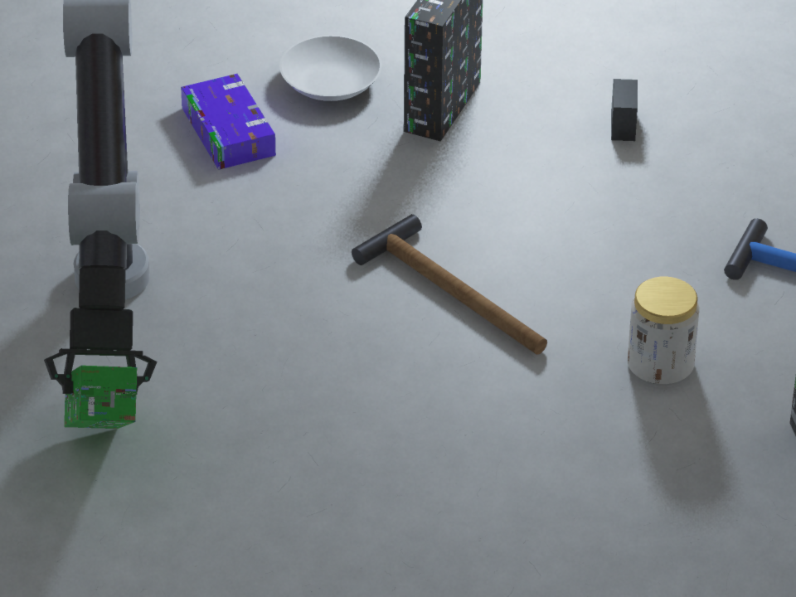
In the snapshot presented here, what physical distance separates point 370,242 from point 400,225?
0.057 m

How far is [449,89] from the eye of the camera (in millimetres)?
4403

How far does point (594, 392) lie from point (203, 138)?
0.757 metres

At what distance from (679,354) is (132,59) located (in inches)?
41.69

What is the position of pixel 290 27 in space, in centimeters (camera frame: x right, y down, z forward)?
(-16.4, -41.5, 464.2)

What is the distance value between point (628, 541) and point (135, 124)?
108.7 centimetres

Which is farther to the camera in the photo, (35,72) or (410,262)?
(35,72)

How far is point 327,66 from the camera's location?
456.0 cm

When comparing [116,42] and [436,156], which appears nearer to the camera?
[116,42]

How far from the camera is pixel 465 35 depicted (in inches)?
173.43

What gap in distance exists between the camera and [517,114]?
4482mm

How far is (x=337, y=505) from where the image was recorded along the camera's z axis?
3.863 metres

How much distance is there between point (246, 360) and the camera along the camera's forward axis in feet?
13.352

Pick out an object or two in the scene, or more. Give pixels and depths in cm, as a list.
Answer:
- hammer [444,279]: 416.2 cm

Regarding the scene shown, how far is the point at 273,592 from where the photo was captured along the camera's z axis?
3.747 metres

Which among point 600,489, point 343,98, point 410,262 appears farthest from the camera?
point 343,98

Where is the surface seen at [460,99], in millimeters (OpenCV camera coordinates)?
(92, -294, 4466)

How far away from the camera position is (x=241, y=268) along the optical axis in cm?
421.3
